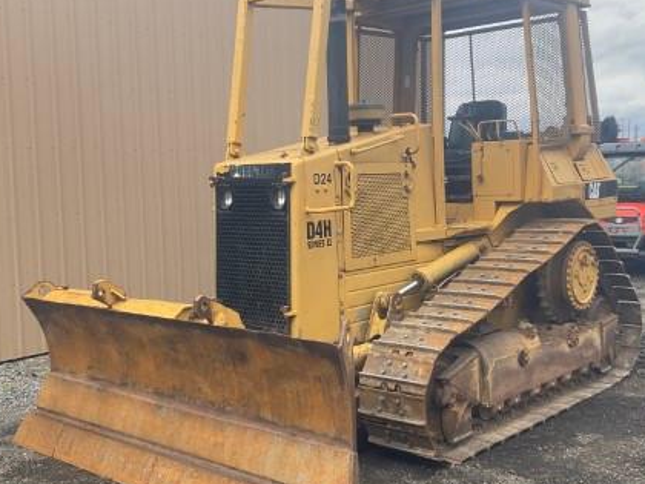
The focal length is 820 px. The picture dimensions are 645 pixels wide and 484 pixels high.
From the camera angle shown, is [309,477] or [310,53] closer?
[309,477]

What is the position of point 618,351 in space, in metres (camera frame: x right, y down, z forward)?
(2.75, 1.02, 7.61)

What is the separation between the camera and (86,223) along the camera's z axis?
348 inches

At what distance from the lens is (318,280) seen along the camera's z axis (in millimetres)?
5419

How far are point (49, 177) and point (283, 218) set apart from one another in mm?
4108

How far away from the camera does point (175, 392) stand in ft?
17.2

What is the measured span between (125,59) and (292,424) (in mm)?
5820

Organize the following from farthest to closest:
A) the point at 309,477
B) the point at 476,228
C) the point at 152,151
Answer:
1. the point at 152,151
2. the point at 476,228
3. the point at 309,477

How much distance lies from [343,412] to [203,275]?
235 inches

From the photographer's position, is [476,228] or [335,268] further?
[476,228]

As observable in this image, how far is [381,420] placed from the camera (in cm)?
518

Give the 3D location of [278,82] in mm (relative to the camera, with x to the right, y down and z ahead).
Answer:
(-574, -2102, 10855)

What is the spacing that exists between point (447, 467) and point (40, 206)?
5.17 meters

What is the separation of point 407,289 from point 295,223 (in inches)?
44.0

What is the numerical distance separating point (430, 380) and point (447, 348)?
1.91ft

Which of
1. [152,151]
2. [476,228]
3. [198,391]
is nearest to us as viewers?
[198,391]

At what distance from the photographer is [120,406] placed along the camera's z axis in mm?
5486

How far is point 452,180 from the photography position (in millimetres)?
6886

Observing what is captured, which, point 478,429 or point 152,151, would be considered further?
point 152,151

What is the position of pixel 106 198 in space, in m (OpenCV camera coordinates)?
(-2.34, -0.47, 9.00)

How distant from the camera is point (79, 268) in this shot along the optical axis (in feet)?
28.8

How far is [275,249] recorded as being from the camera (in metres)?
5.36

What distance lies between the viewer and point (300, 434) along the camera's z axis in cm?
454
